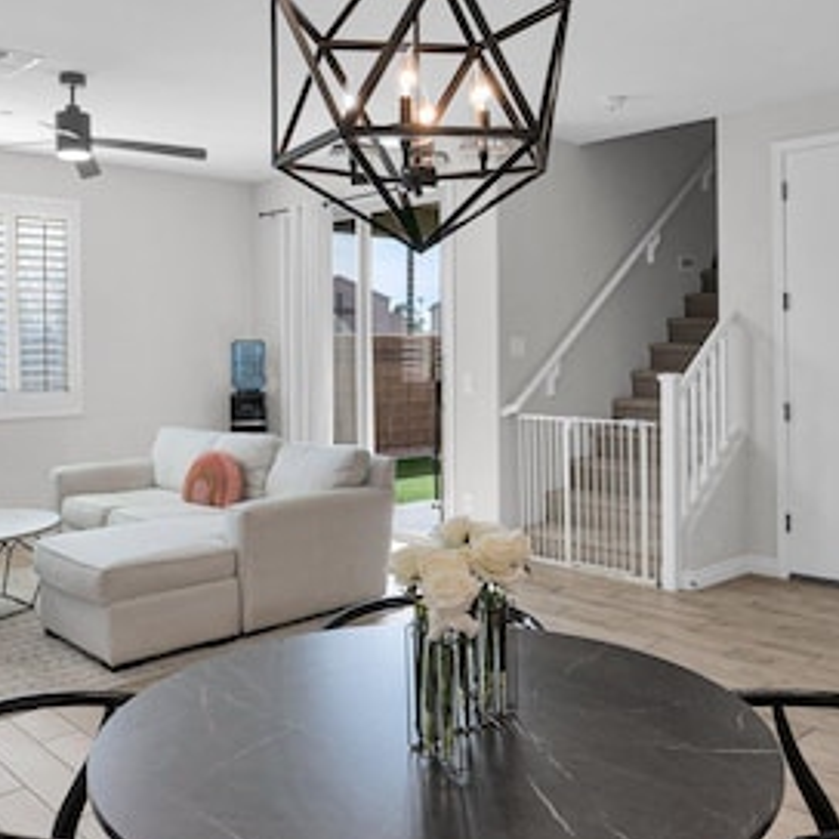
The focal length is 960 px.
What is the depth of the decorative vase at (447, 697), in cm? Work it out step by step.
Endpoints: (418, 604), (457, 770)
True size ≈ 26.6 cm
Apparent size = √((457 - 418)² + (770 - 604)²) = 171 px
Depth = focal length × true size / apparent size = 960 × 26.6 / 171 = 149.3 cm
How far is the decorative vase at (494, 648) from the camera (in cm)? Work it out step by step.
Endpoints: (494, 586), (496, 724)
True size ≈ 23.3 cm
Apparent size = √((496 - 494)² + (724 - 586)²) = 138 px
Depth = focal length × true size / apparent size = 960 × 23.3 / 138 = 162.1 cm
